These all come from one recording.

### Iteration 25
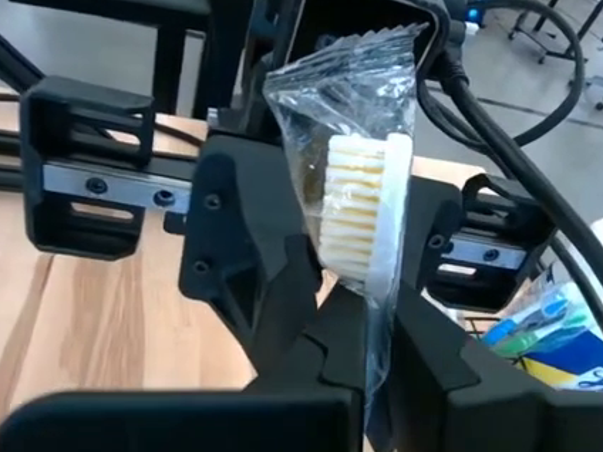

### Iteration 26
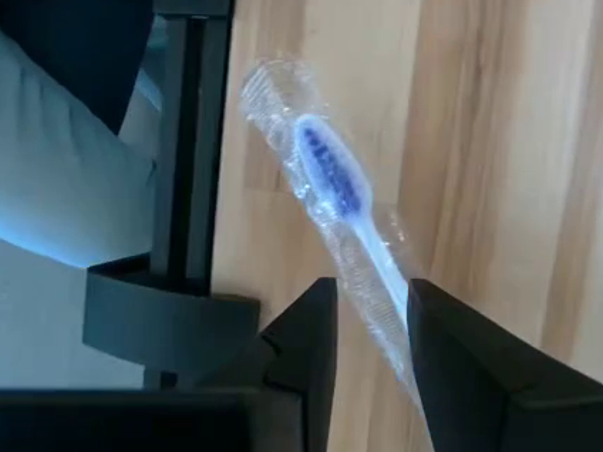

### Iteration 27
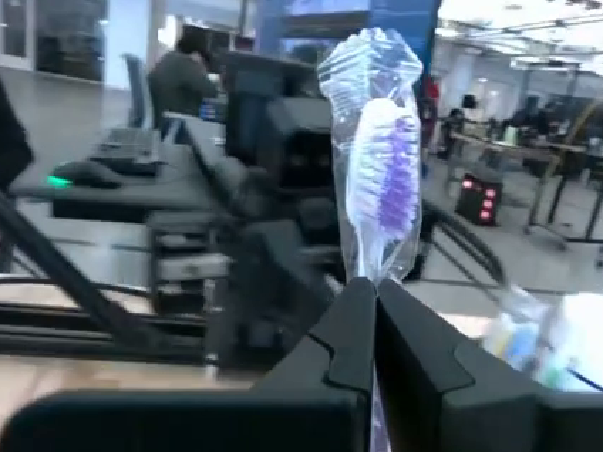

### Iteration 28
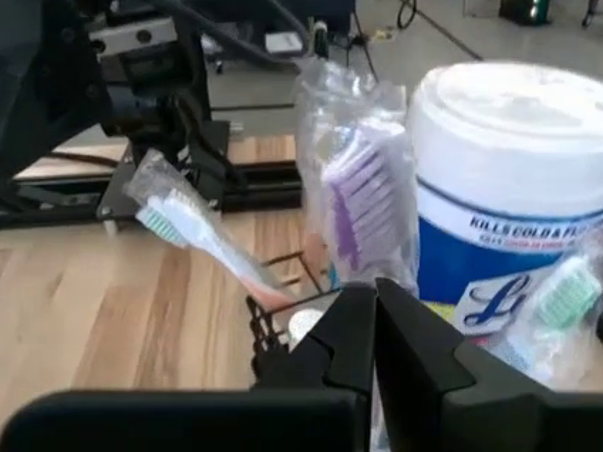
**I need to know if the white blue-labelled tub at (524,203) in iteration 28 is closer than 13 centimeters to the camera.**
No

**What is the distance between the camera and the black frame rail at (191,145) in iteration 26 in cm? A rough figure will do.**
14 centimeters

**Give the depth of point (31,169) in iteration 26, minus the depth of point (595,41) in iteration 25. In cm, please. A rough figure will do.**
-402 centimeters

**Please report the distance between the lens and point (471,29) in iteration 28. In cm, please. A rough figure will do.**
416 centimeters

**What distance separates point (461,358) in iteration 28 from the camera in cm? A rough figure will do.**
7 centimeters

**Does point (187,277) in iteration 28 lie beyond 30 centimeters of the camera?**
Yes

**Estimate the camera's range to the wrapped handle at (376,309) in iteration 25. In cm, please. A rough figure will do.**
9 centimeters

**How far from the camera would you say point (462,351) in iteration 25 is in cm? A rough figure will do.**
7 centimeters

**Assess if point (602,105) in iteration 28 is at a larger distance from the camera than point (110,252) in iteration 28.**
No

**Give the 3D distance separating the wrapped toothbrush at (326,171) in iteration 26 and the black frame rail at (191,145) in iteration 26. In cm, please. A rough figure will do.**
4 centimeters

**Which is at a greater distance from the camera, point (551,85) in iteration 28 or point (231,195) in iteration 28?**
Point (231,195) in iteration 28

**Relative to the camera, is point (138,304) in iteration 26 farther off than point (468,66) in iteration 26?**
Yes

